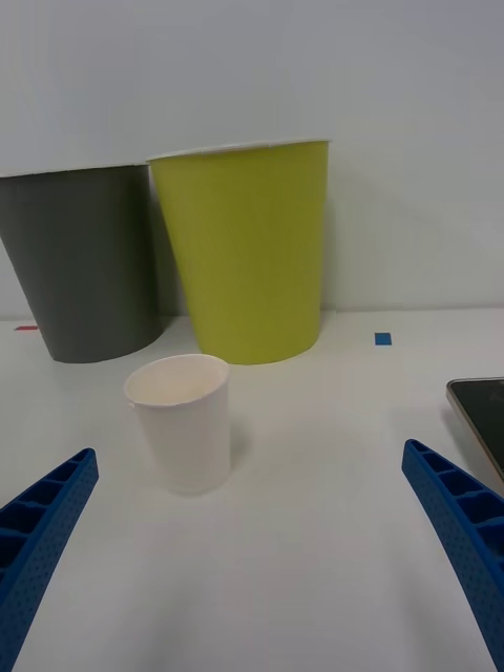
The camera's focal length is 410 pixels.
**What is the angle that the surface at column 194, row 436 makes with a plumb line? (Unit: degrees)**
9 degrees

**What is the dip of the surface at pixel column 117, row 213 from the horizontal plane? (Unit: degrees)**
80 degrees

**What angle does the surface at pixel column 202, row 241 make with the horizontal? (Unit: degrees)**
83 degrees

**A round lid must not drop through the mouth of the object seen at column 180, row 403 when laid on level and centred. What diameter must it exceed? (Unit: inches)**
2.5 inches

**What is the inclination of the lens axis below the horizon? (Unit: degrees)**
22 degrees

